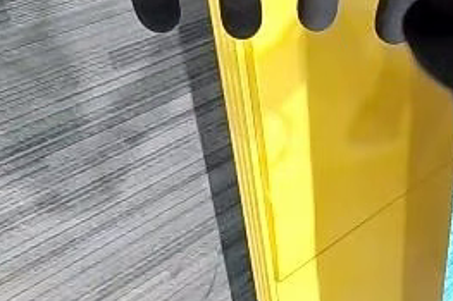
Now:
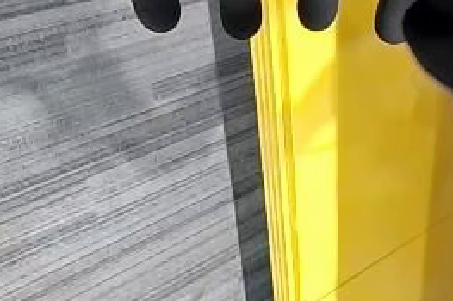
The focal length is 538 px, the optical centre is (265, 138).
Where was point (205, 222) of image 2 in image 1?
[179, 197]
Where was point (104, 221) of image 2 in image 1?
[68, 200]
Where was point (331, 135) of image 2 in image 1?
[301, 100]
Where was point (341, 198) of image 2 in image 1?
[317, 163]
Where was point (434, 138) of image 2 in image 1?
[411, 96]
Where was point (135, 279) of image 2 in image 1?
[107, 258]
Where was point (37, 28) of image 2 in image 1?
out of view
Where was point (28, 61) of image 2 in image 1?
out of view
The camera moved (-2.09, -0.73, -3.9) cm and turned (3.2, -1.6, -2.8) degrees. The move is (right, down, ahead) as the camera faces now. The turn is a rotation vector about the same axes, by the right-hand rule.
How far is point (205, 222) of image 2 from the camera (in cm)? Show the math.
In image 1: (179, 197)
Lens distortion: small
Corrected for the turn = (179, 197) rotated by (-3.2, 1.6, 2.8) degrees = (190, 223)
Disparity in x = 190 - 205 = -15 px
Pixels from centre = 190 - 265 = -75 px
Depth = (focal length * move right - pixels from centre * move ahead) / disparity = (538 * (-2.09) - (-75) * (-3.9)) / (-15) = (-1124.42 - 292.5) / (-15) = -1416.92 / (-15) = 94.5 cm
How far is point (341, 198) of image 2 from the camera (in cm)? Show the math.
In image 1: (317, 163)
Lens distortion: small
Corrected for the turn = (317, 163) rotated by (-3.2, 1.6, 2.8) degrees = (330, 196)
Disparity in x = 330 - 341 = -11 px
Pixels from centre = 330 - 265 = 65 px
Depth = (focal length * move right - pixels from centre * move ahead) / disparity = (538 * (-2.09) - 65 * (-3.9)) / (-11) = (-1124.42 - (-253.5)) / (-11) = -870.92 / (-11) = 79.2 cm
